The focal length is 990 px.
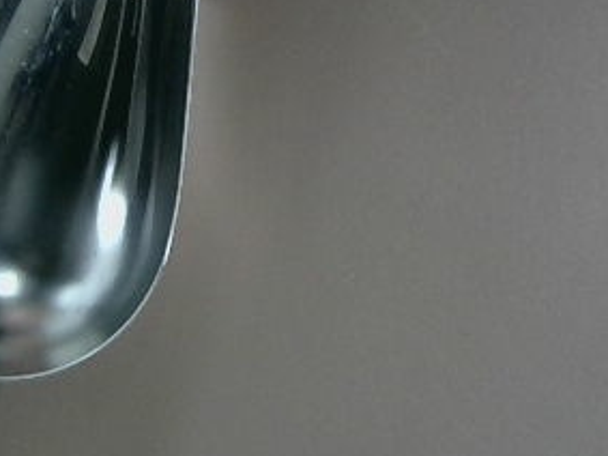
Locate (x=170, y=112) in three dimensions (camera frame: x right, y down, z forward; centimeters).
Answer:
(-4.3, -3.7, 31.9)

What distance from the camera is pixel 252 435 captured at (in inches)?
14.01

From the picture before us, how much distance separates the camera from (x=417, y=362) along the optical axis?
351mm

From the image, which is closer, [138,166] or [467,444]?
[138,166]

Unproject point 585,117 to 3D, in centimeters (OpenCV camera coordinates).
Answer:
(9.7, -3.8, 33.9)

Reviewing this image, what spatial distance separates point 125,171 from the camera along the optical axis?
32.4cm

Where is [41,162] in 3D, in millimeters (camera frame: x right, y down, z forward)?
(-84, -21, 323)

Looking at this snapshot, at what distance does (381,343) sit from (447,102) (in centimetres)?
8.7

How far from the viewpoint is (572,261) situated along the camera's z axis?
0.34 m

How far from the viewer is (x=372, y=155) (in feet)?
1.12

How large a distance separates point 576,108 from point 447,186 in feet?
0.17

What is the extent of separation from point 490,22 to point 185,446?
0.594ft

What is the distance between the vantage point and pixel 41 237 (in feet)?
1.07

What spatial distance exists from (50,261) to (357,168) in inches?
4.18

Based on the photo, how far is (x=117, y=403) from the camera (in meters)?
0.36

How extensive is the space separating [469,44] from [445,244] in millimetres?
70

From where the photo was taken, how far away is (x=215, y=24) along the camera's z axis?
338 mm

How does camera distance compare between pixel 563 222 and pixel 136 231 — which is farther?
pixel 563 222

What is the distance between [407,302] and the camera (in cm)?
34.8

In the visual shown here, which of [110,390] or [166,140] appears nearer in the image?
[166,140]

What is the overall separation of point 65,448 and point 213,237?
0.09 metres
